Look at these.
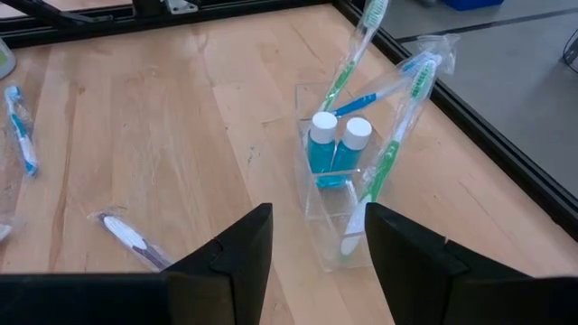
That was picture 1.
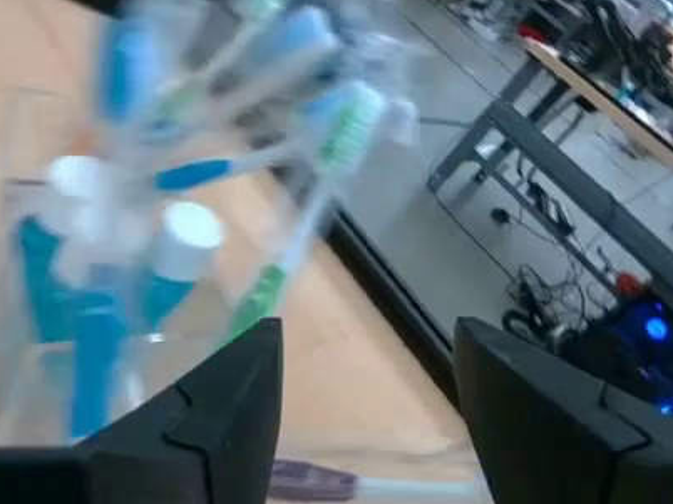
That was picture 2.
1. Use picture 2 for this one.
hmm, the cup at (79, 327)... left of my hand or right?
left
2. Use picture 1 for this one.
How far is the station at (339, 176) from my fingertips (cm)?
approximately 18.5 centimetres
